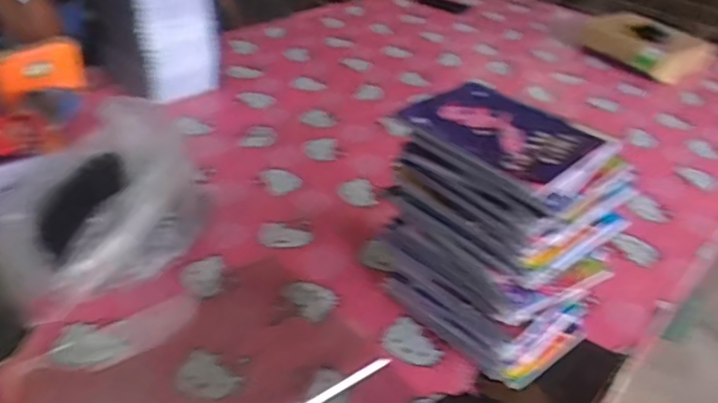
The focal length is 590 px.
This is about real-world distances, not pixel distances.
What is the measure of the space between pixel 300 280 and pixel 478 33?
1.265m

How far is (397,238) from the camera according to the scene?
2.504 ft

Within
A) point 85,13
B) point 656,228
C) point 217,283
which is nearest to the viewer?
point 217,283

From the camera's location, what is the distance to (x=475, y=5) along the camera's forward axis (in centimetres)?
207.8

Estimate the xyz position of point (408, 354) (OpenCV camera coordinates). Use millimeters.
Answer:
(64, 198, 768)

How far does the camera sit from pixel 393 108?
1390 mm

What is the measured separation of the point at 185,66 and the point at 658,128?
3.826 feet

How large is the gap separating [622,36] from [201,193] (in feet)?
5.311

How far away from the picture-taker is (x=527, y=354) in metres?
0.718

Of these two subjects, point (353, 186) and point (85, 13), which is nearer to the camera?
point (353, 186)

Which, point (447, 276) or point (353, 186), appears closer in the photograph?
point (447, 276)

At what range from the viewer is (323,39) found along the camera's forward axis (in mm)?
1602

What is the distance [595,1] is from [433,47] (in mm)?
900

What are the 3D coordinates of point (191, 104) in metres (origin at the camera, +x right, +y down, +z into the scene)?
(-0.371, -0.215, 1.310)

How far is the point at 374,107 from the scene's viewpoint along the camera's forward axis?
1394 millimetres

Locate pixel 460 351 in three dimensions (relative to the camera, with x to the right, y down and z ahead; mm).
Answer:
(131, 192, 761)

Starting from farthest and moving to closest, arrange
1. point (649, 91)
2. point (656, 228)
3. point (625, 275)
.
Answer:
point (649, 91)
point (656, 228)
point (625, 275)

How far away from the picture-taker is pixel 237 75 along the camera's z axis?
1413 millimetres

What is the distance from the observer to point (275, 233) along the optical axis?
0.932 meters

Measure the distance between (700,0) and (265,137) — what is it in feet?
6.403

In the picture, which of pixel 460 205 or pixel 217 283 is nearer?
pixel 460 205

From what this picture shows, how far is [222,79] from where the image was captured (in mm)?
1370

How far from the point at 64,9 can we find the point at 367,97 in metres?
0.789
